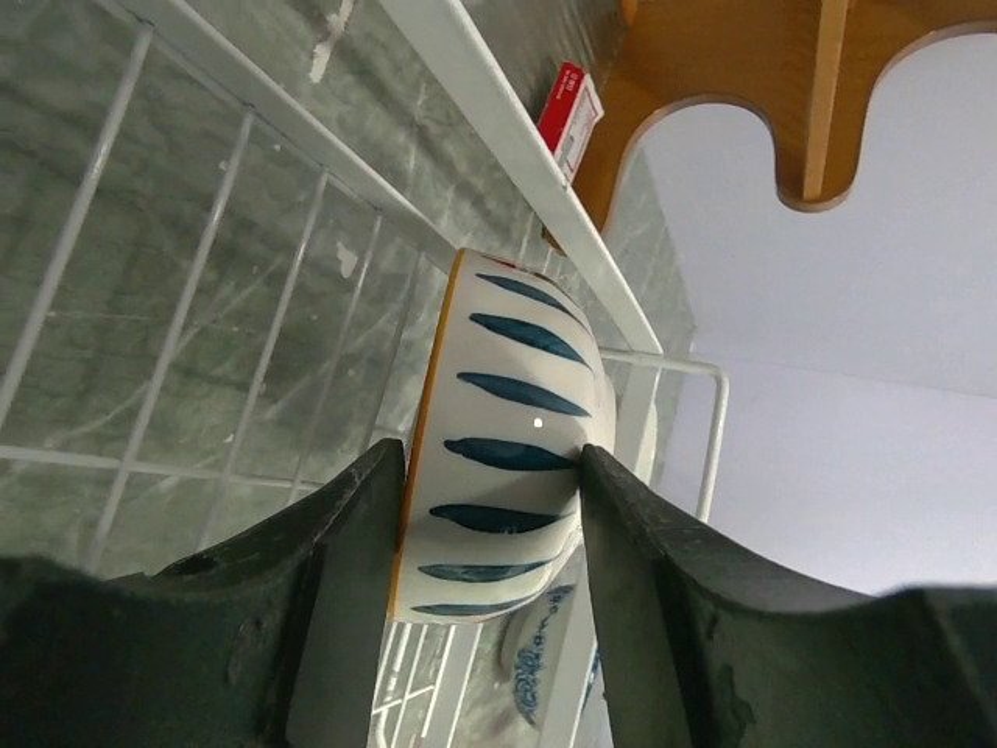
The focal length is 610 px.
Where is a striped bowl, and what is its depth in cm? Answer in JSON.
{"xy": [507, 405], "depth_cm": 13.8}
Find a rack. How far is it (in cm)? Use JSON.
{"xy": [514, 156], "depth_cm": 13.6}
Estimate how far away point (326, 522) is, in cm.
9.4
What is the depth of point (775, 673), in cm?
5.1
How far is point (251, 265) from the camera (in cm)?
20.3
